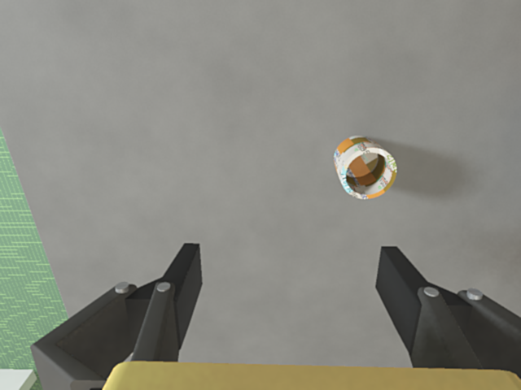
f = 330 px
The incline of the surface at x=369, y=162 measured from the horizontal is 0°.
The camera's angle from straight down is 25°.
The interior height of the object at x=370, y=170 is 1.2in.
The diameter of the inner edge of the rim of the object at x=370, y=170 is 1.1in.
